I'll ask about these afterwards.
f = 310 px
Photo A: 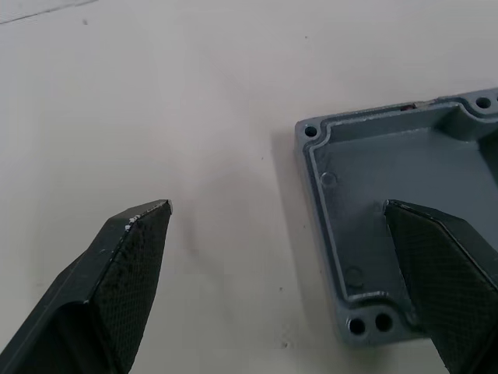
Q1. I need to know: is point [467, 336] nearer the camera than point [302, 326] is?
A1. yes

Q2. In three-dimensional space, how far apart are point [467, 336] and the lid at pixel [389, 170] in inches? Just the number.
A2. 2.4

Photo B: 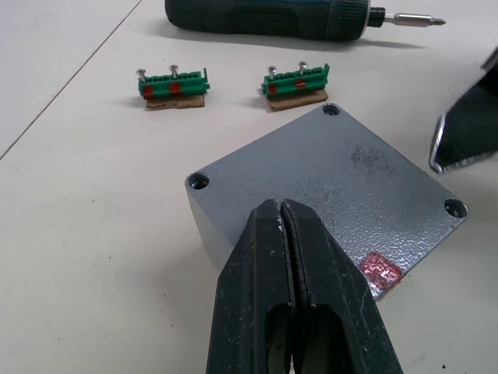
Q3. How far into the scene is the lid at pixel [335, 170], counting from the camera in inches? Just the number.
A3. 4.7

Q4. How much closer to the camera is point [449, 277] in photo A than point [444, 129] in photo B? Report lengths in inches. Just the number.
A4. 2.9

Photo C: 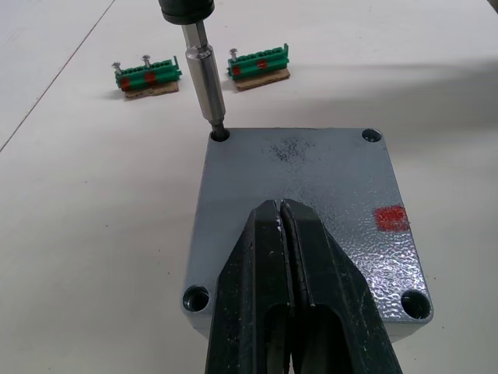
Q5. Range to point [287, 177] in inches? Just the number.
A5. 4.5

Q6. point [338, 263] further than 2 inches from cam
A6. yes

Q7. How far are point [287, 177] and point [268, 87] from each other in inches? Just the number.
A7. 5.9

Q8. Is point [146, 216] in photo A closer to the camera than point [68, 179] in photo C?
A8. yes

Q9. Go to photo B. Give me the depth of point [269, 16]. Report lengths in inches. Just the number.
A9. 10.1

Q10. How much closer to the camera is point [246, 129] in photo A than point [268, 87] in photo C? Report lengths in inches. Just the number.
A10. 4.6

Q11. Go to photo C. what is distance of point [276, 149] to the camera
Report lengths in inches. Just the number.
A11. 4.8

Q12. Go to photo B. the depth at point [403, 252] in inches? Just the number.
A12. 3.9

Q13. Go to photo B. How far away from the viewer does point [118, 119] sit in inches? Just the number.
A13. 8.4

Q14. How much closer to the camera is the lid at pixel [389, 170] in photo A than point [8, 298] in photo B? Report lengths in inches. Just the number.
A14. 1.4

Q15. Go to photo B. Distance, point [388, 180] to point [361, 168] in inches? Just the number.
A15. 0.4

